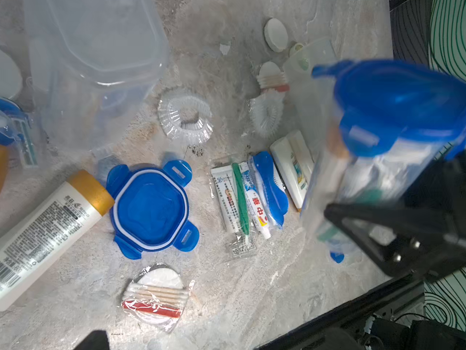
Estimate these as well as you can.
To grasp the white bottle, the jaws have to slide left.
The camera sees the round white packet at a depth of 26.9 cm.
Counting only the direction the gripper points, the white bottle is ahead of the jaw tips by 10.4 cm.
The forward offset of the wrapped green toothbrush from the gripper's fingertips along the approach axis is 23.5 cm.
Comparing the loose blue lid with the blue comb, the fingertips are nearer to the loose blue lid.
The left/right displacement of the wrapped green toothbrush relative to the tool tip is 3.3 cm to the right.
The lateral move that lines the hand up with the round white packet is 6.4 cm to the left.
